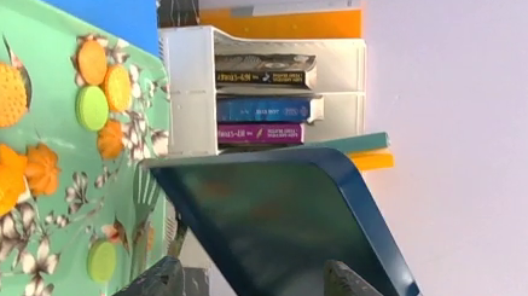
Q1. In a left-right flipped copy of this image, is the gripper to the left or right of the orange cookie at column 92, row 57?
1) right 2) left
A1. 2

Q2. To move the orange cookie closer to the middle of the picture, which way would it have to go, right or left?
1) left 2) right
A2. 2

